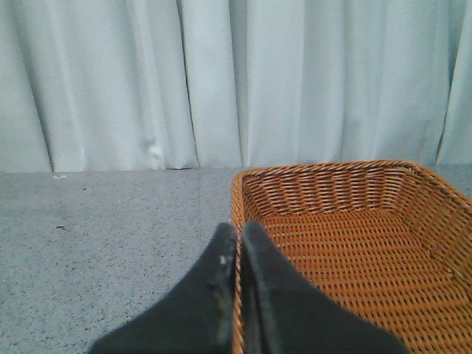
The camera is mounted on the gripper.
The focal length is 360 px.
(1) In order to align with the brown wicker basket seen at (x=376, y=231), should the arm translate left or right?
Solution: Right.
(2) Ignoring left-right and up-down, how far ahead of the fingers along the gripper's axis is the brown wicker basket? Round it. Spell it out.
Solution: Twenty-seven centimetres.
